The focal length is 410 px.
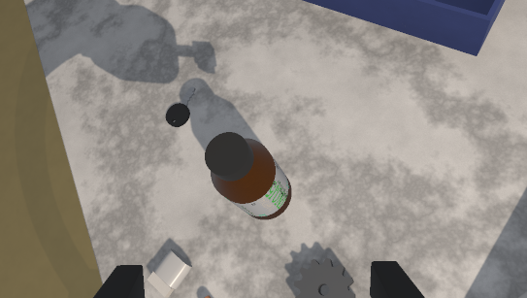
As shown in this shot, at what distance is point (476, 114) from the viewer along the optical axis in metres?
0.34

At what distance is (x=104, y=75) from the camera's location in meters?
0.46

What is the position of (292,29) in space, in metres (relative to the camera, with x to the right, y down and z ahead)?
(0.030, -0.124, 0.414)

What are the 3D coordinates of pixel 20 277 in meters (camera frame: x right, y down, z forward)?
(-0.739, 0.386, 1.266)

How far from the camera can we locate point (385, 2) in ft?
1.17

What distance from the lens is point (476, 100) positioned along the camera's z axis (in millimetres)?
343

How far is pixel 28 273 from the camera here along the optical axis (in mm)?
1263

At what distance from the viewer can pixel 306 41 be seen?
405 millimetres

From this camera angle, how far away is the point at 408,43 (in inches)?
14.82

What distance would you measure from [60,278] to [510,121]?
4.164 ft

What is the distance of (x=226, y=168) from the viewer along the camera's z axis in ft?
0.86
